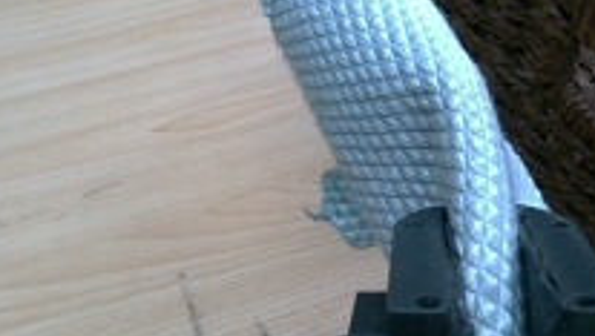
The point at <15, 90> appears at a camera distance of 318 millimeters.
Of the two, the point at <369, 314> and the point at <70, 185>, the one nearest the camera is the point at <369, 314>.
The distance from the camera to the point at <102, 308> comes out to 233 millimeters.
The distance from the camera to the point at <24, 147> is 291 millimeters.
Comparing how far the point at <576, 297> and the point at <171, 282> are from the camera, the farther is the point at <171, 282>.
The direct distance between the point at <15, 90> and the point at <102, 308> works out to 133 millimeters.
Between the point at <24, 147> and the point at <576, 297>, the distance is 266 millimeters.
